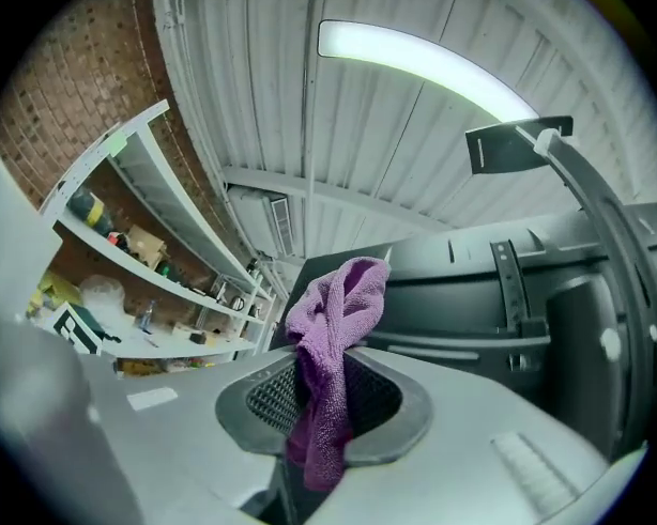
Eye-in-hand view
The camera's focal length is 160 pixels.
pixel of the cloth:
(333, 319)
farther object (the spot at (326, 204) | the spot at (217, 262)):
The spot at (326, 204)
range to the spot at (241, 230):
214 centimeters
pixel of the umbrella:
Not in view
